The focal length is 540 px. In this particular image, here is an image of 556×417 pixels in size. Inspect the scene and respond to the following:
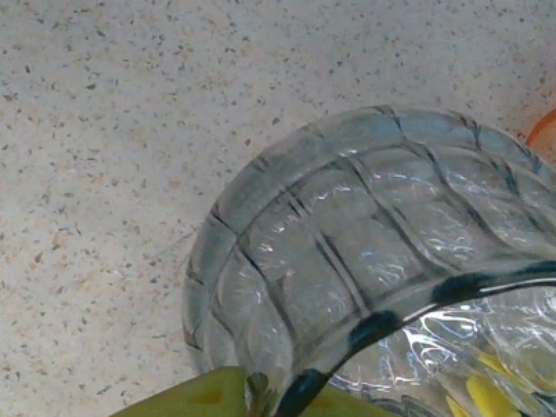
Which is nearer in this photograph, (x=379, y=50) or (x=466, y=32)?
(x=379, y=50)

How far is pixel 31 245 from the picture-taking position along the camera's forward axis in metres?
0.236

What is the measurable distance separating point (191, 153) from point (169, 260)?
5.3cm

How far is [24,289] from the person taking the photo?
23.4 centimetres

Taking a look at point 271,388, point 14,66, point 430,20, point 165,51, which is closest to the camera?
point 271,388

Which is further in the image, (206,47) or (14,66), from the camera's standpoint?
(206,47)

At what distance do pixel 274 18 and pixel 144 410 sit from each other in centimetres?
24.1

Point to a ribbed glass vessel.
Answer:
[361, 234]

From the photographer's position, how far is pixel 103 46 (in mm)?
248

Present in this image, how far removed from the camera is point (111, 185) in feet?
0.815

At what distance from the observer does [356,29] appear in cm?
29.4

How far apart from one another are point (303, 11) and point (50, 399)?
228mm

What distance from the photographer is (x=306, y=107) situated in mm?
283

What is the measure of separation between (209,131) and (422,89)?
127mm

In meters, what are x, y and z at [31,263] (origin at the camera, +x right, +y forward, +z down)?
(-0.111, 0.236, 0.024)

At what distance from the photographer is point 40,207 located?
23.7cm

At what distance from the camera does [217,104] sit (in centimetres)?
26.7

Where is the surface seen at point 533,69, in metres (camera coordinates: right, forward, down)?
(0.156, 0.336, -0.085)
